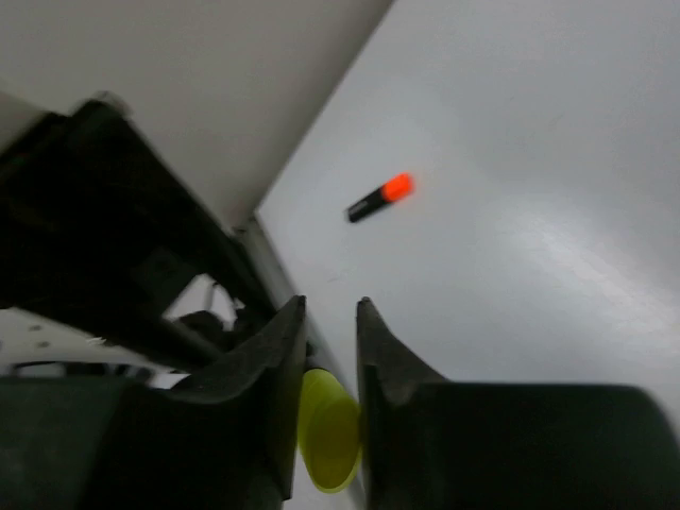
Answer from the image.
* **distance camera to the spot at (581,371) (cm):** 34.6
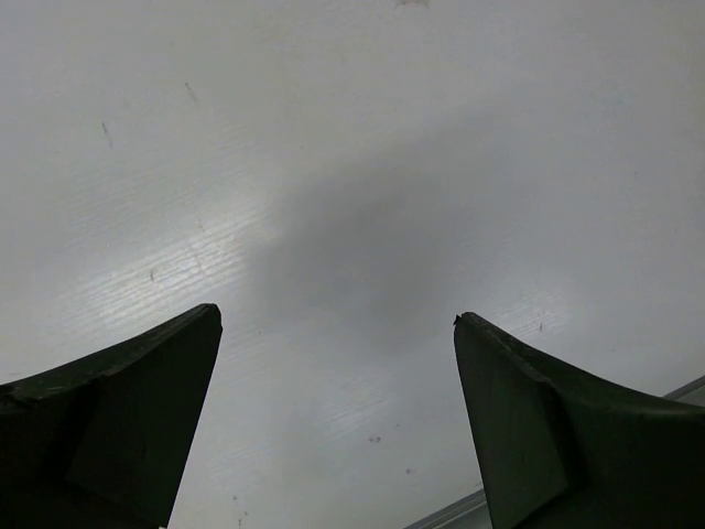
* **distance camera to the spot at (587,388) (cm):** 7.9
